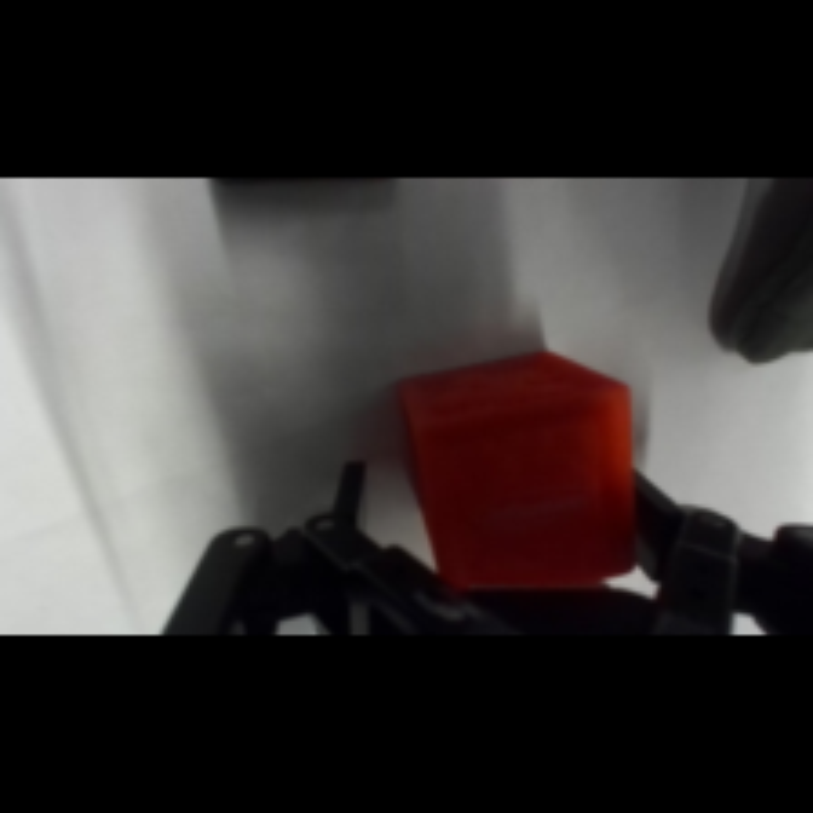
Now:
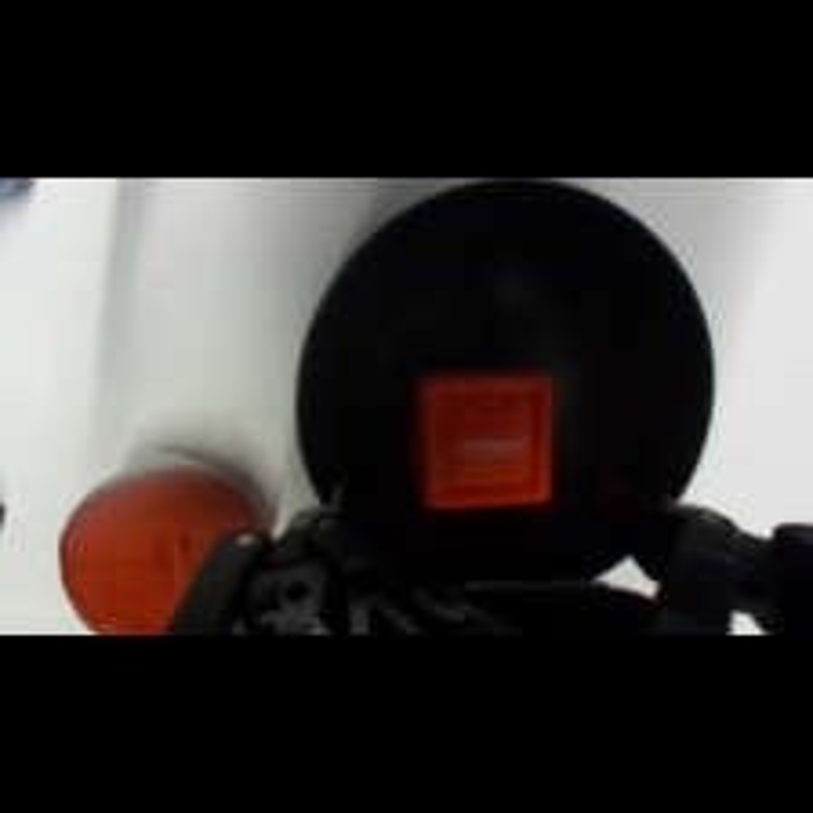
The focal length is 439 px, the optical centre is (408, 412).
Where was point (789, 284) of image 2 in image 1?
out of view
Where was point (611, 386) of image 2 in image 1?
out of view
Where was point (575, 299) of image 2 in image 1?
out of view
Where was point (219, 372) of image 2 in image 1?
out of view
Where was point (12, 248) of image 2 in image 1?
out of view
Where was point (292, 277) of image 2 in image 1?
out of view
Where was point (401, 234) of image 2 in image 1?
out of view
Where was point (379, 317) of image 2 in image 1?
out of view
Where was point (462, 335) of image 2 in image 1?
out of view
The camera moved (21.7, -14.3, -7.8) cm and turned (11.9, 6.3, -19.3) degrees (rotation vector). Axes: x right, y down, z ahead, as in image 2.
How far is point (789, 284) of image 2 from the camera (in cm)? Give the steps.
In image 1: out of view, so can't triangulate
Estimated depth ≈ 25.2 cm
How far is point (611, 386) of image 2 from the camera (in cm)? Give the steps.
In image 1: out of view, so can't triangulate
Estimated depth ≈ 21.8 cm
